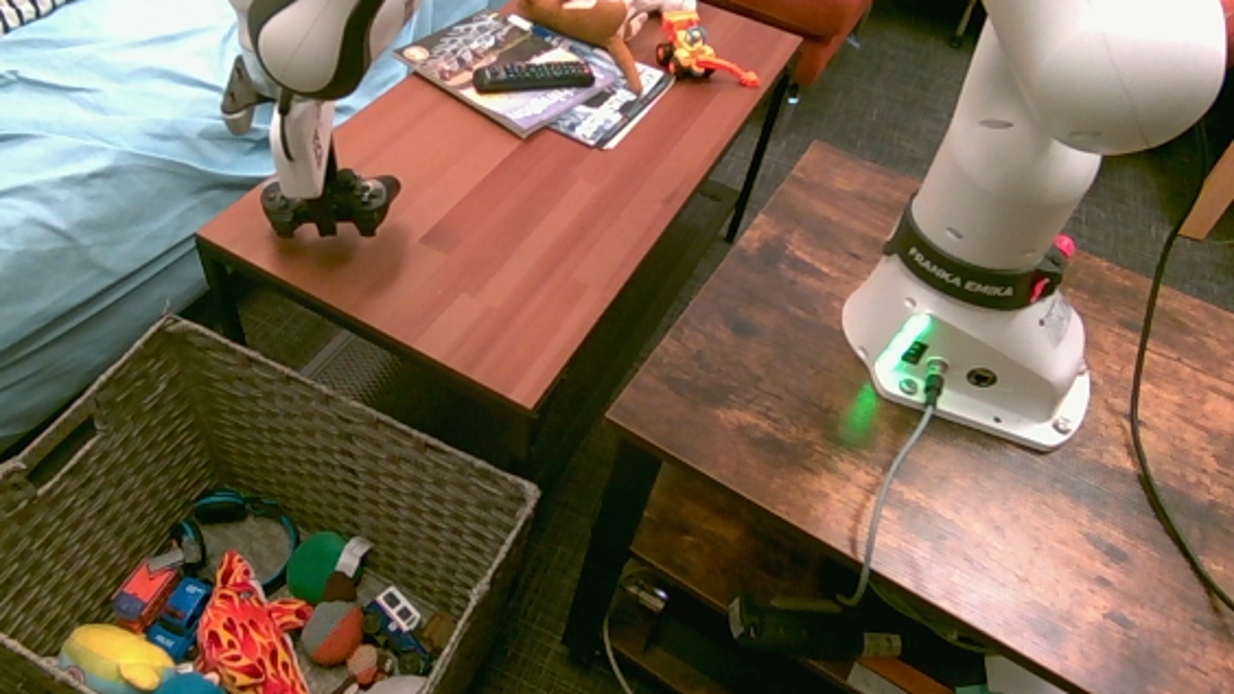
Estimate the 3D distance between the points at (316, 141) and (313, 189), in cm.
4.8
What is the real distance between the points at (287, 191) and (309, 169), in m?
0.03
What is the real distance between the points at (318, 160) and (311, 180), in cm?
2.7
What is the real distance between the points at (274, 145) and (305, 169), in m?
0.03
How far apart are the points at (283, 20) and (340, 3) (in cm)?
4.8
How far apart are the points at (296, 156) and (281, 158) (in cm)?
1.4
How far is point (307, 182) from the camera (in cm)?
79.9
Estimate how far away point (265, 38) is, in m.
0.66
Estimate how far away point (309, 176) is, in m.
0.80
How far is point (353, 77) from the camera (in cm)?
67.1
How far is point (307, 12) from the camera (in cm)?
63.5
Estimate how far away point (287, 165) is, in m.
0.79
